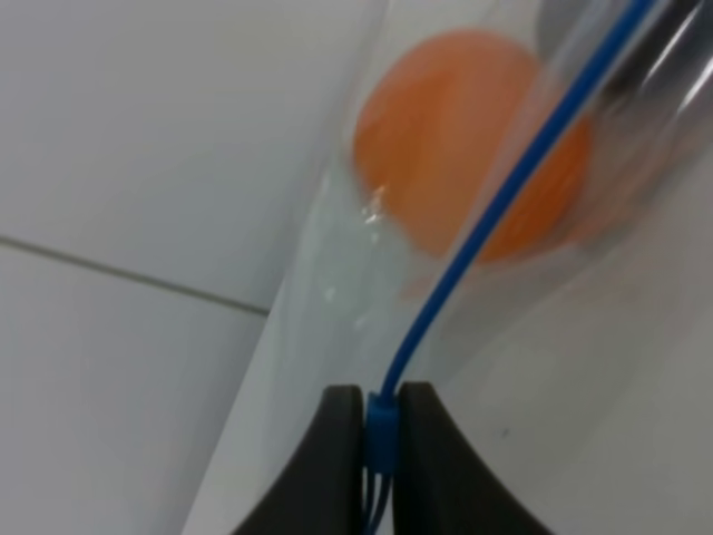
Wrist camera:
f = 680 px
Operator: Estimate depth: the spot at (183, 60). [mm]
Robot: 416
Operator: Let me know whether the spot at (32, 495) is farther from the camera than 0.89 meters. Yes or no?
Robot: No
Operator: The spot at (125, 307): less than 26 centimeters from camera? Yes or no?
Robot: No
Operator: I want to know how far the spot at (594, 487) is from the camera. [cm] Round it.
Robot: 17
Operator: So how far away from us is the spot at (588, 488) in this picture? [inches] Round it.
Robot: 7
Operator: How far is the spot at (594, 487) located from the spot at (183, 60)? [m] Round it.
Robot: 0.34
